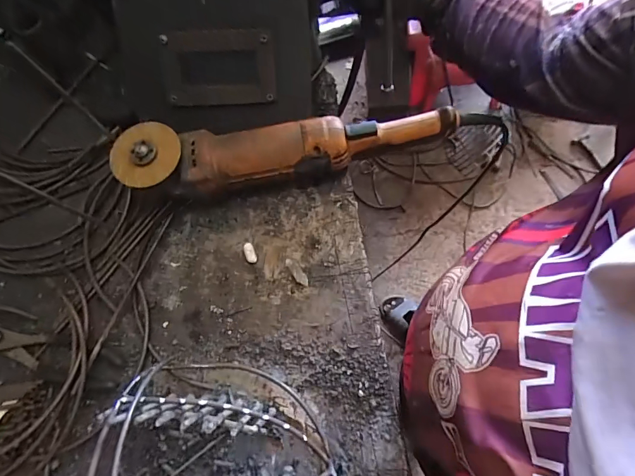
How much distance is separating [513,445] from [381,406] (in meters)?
0.160

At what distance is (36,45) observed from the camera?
0.481m

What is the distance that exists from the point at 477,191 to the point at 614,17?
1.159 m

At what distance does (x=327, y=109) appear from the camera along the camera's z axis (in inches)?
18.36

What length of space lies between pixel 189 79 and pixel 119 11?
9.9 centimetres

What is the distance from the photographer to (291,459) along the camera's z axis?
0.374 meters

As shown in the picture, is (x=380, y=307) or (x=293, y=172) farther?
(x=380, y=307)

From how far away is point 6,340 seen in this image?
16.63 inches

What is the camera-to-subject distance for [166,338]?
0.426m

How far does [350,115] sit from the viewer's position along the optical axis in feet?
4.887

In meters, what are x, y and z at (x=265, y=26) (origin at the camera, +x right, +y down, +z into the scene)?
(-0.059, -0.240, 0.425)

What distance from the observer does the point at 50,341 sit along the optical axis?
42.4 centimetres

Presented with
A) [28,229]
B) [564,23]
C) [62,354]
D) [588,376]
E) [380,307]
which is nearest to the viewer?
[588,376]

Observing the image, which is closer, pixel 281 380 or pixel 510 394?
pixel 510 394

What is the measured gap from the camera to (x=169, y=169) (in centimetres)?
38.8

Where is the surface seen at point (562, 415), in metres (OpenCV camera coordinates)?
(0.139, 0.100, 0.211)

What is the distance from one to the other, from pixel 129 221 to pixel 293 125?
0.778ft

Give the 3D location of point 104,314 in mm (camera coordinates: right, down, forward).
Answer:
(-247, 89, 433)

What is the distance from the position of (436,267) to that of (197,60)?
1.071 m

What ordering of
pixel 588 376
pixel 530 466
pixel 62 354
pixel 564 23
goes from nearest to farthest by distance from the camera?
pixel 588 376, pixel 530 466, pixel 564 23, pixel 62 354

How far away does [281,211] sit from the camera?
457 millimetres

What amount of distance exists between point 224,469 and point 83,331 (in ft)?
0.702

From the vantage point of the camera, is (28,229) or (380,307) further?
(380,307)
